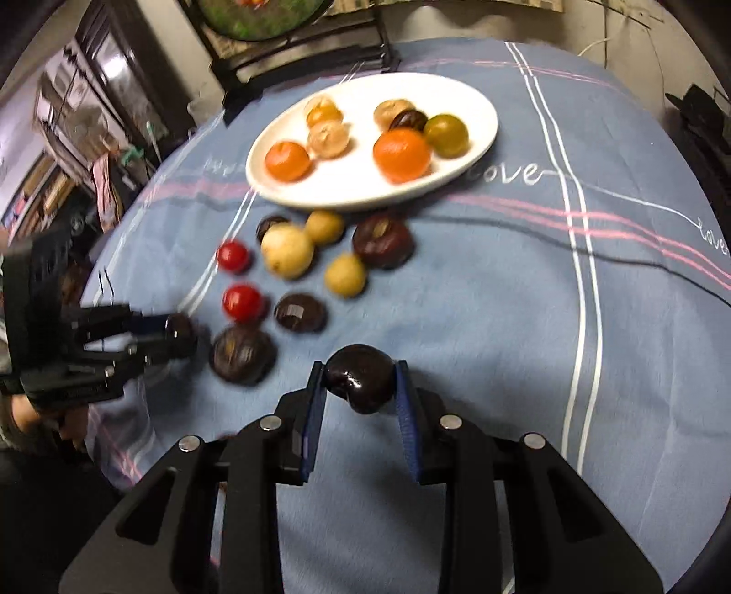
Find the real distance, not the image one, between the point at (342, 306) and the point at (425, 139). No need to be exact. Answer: About 14 centimetres
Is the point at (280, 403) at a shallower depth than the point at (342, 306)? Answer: Yes
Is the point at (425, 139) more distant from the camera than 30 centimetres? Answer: No
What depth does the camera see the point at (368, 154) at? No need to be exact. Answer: About 25 centimetres
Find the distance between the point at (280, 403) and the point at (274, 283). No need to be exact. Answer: About 14 centimetres
